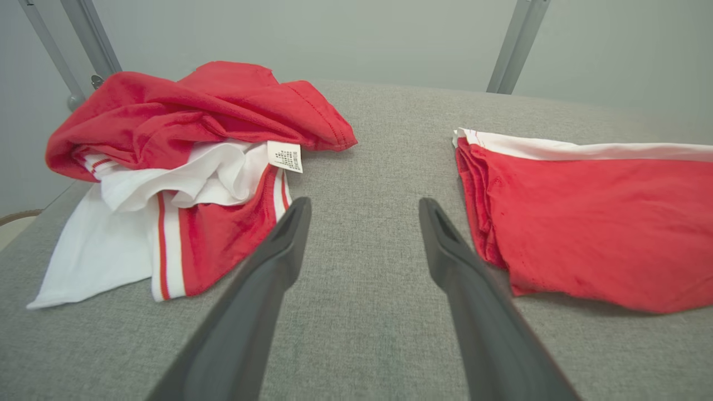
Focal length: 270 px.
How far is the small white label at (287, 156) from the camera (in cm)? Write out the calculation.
Real span ≈ 2.5 cm
Opposite edges: (268, 154), (300, 158)
Apparent span = √((300 - 268)² + (158 - 154)²) = 32 px
Depth = focal length × real span / apparent span = 270 × 2.5 / 32 = 21.1 cm
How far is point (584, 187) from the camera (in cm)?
21.4
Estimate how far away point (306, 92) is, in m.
0.238
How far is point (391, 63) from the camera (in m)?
0.659
